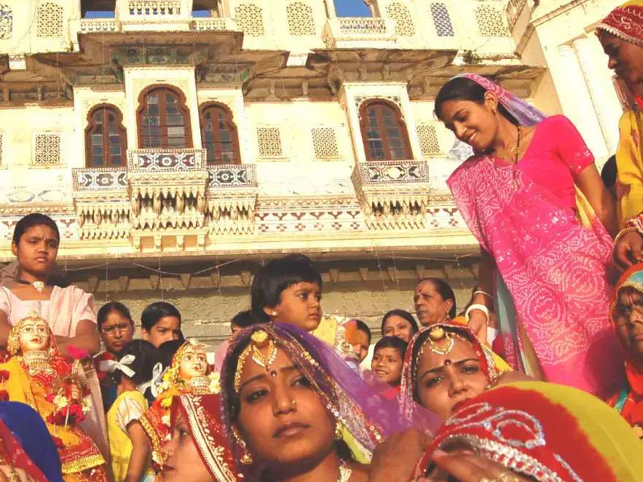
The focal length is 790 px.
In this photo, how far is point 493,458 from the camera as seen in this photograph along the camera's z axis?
1.29m

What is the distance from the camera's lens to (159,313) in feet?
19.2

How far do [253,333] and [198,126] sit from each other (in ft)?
41.9

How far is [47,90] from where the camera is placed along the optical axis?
1523 cm

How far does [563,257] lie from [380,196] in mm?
11432

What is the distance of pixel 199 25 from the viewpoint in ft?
50.0

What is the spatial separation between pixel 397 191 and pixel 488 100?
36.5 ft

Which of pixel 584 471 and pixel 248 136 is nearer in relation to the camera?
pixel 584 471

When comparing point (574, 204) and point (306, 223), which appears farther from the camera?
point (306, 223)

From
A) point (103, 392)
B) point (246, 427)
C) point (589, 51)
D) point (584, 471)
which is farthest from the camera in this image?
point (589, 51)

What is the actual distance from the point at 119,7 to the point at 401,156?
247 inches

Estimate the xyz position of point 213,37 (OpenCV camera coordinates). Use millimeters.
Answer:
(-2075, -3916, 15004)

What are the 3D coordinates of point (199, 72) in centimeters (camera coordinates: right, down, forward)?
(-245, -339, 1567)

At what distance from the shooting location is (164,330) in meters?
5.71

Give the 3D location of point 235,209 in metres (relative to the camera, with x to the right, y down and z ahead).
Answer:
(-1.58, -0.58, 14.40)

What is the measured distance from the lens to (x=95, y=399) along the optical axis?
13.3 ft

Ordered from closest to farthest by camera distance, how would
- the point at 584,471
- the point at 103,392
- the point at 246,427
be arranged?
the point at 584,471 → the point at 246,427 → the point at 103,392

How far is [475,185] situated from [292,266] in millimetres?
1028

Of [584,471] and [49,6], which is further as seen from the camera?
[49,6]

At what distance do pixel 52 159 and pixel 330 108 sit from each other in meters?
5.75

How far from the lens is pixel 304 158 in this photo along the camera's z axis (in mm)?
15780

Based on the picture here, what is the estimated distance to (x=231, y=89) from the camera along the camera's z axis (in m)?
15.8

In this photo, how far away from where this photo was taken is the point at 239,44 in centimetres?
1525
